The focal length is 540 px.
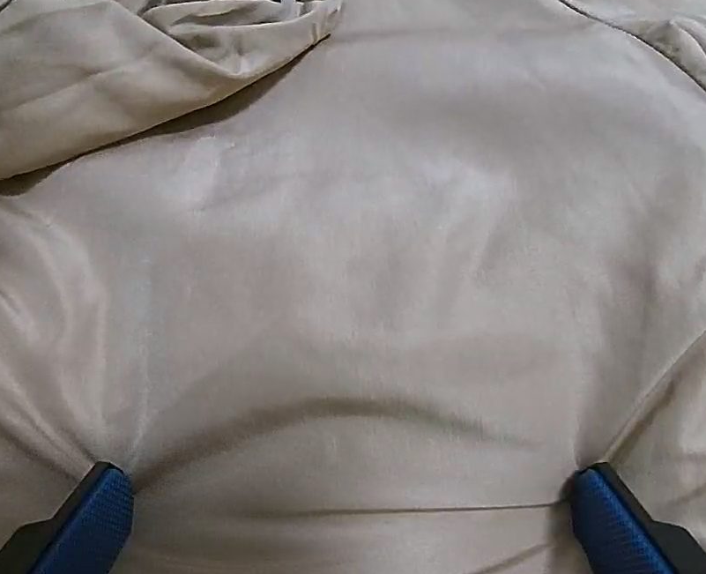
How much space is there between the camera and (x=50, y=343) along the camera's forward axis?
0.111m

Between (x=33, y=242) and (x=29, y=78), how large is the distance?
0.046 meters

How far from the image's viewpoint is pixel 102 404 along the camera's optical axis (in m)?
0.107

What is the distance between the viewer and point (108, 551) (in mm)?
88

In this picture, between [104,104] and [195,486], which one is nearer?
[195,486]

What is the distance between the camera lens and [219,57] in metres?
0.143

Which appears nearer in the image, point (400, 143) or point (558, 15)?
point (400, 143)

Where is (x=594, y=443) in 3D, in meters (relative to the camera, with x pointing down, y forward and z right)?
(0.033, 0.105, 0.051)

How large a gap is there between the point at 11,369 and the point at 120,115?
0.071 m

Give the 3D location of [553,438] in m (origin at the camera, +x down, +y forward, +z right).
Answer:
(0.031, 0.105, 0.041)

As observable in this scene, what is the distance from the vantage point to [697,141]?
0.380 ft

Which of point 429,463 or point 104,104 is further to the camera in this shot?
point 104,104

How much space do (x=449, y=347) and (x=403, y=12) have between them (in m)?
0.124

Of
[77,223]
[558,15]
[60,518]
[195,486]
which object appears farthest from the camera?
[558,15]

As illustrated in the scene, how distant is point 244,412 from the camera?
4.12 inches

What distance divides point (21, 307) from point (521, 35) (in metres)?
0.158

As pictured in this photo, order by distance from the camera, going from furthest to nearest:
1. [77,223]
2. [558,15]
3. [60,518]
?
[558,15] → [77,223] → [60,518]

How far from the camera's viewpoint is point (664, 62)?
0.130 m

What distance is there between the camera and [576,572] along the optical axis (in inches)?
3.67

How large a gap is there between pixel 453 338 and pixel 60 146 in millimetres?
112

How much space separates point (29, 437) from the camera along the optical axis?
102 millimetres

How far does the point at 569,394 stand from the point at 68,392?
0.108 meters

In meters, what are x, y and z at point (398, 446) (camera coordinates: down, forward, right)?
(0.031, 0.102, 0.009)
